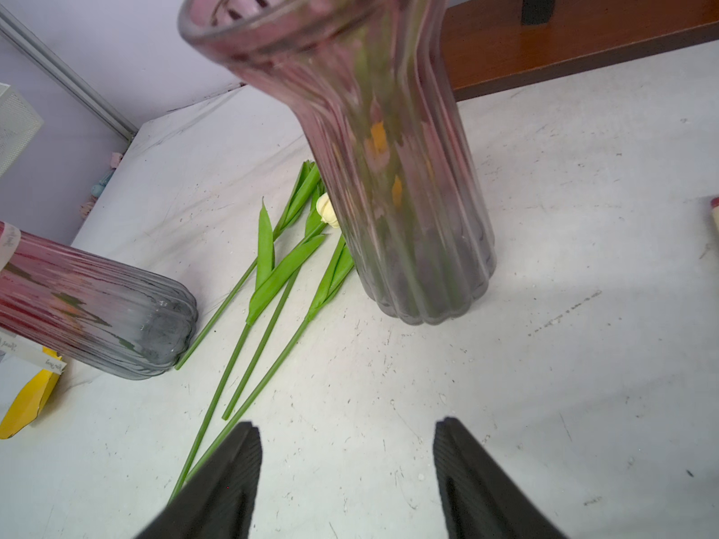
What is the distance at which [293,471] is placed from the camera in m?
0.23

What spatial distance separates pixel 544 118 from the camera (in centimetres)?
28.8

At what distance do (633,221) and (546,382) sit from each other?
12.6 centimetres

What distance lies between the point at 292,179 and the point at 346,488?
1.011 feet

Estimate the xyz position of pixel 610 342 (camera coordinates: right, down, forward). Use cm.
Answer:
(15.7, 4.3, 19.9)

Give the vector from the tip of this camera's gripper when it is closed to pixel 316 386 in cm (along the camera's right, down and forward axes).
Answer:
(-3.2, 4.3, 15.7)

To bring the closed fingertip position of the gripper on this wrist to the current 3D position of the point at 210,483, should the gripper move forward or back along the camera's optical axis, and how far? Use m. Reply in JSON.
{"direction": "back", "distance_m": 0.029}

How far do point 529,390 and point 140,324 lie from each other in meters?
0.33

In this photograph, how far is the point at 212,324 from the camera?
1.051 ft

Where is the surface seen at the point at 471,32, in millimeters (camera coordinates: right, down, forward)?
(130, -258, 354)

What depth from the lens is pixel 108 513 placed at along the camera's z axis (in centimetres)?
27.0

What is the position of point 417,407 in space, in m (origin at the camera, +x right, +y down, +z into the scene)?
(0.041, 0.092, 0.220)

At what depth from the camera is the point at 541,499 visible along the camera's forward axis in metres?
0.18

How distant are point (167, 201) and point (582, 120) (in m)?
0.55

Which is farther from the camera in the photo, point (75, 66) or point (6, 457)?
point (75, 66)

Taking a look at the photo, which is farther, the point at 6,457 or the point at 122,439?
the point at 6,457

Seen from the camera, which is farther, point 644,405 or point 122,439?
point 122,439

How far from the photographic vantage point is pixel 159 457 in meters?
0.28

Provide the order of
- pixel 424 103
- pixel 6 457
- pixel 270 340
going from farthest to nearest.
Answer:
pixel 6 457
pixel 270 340
pixel 424 103

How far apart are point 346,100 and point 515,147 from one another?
24.6 centimetres

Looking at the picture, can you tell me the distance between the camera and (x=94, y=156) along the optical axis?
2.145ft

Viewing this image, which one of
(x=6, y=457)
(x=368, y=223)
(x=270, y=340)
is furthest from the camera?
(x=6, y=457)

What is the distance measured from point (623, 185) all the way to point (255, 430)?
0.959 feet

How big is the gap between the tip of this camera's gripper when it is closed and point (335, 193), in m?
0.10

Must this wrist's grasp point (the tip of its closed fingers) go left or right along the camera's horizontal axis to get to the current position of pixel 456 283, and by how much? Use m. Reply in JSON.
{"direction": "right", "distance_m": 0.064}

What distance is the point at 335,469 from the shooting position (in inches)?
8.72

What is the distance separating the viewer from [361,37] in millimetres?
75
